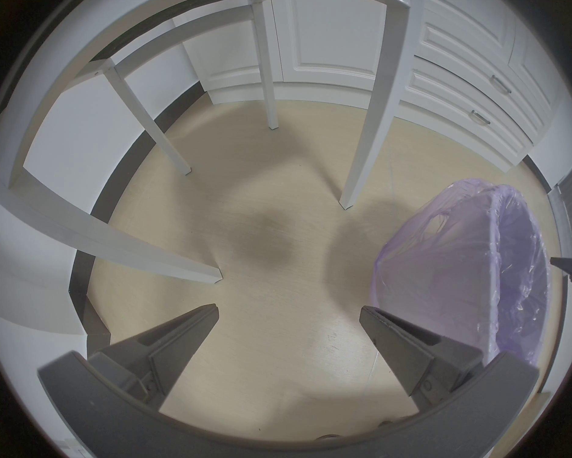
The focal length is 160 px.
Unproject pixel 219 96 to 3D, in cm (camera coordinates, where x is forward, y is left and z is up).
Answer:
(58.4, 31.9, 64.2)

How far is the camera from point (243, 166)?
0.429m

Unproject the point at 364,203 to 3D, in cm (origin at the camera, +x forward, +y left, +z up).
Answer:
(34.6, -18.5, 6.1)

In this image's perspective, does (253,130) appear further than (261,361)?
Yes

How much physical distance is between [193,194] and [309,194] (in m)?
0.331

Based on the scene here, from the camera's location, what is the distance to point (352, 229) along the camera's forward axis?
1.068 ft

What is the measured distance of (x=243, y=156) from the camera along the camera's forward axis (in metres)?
0.446

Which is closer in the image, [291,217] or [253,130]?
[291,217]

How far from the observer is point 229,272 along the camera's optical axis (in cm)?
31.9

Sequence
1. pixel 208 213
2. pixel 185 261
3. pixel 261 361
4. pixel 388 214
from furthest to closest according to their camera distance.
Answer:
pixel 208 213, pixel 388 214, pixel 261 361, pixel 185 261

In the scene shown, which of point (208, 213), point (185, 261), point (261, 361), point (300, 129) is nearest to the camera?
point (185, 261)

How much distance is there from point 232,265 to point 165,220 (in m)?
0.271

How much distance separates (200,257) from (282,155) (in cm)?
34.8

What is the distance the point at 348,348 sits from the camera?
0.238 meters

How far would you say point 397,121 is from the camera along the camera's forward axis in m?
0.465

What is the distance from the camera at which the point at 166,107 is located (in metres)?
0.552

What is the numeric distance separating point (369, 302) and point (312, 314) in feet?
0.378

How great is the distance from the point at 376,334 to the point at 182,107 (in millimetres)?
1123

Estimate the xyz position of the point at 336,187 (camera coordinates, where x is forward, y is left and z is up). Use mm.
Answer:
(370, -124, 103)

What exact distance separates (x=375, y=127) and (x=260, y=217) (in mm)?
282

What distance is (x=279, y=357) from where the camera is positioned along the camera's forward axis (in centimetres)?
24.5

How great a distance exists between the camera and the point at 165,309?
298mm
